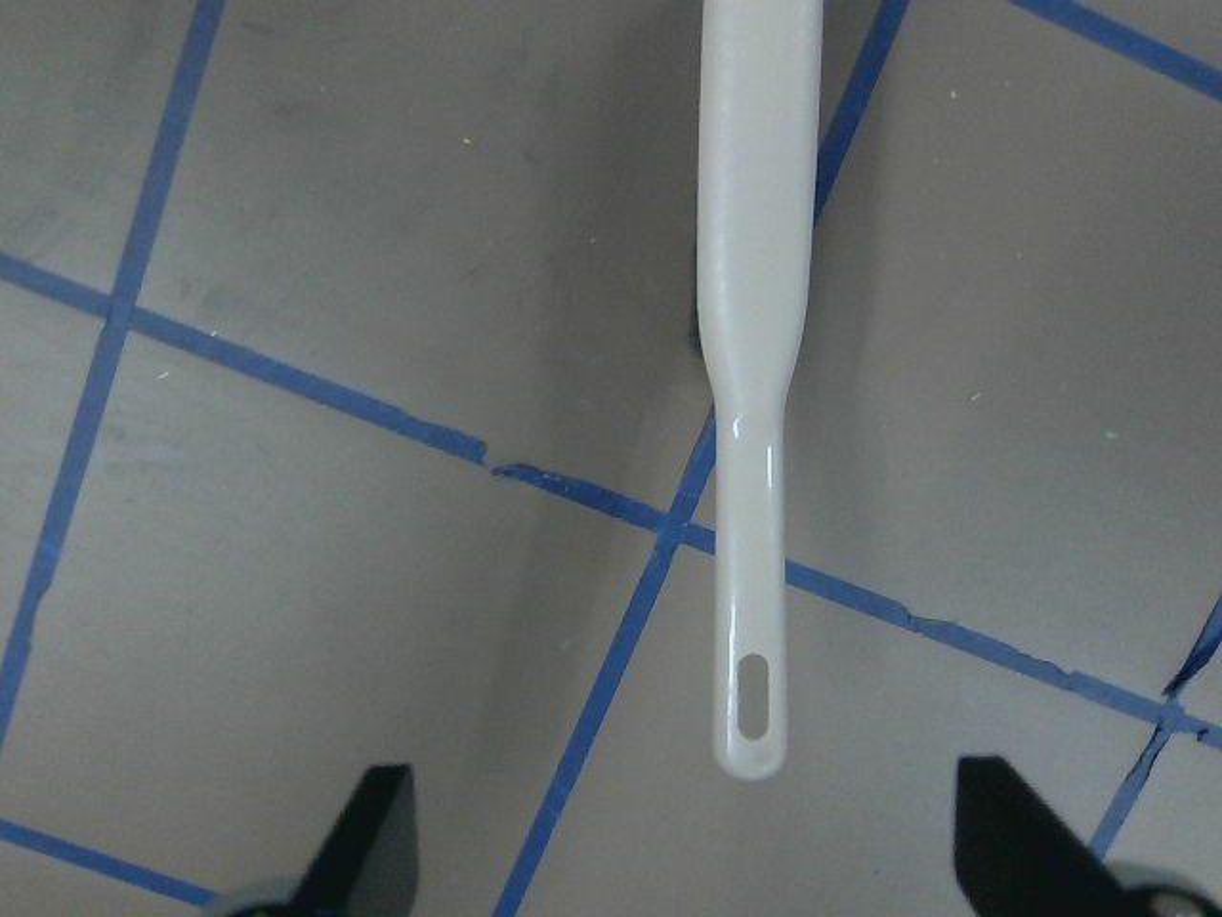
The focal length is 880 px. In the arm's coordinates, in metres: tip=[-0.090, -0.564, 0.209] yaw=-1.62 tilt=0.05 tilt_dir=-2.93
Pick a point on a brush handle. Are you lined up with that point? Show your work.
Brush handle: at (760, 42)
Where the gripper would land: (639, 527)
Error right in the picture ≈ 0.039 m
Error up in the picture ≈ 0.174 m
Picture right, in the arm's axes = (cos(yaw), sin(yaw)) = (cos(-1.62), sin(-1.62)) = (-0.049, -0.999)
Picture up, in the arm's axes = (-sin(yaw), cos(yaw)) = (0.999, -0.049)
Move = error right · picture right + error up · picture up = 0.039 · (-0.049, -0.999) + 0.174 · (0.999, -0.049) = (0.172, -0.047) m
Goal = tip + move = (-0.090, -0.564) + (0.172, -0.047) = (0.082, -0.611) m
Distance to move = √(0.172² + (-0.047)²) = 0.178 m
Lined up (within 0.02 m)? 0.178 ≥ 0.02, so no
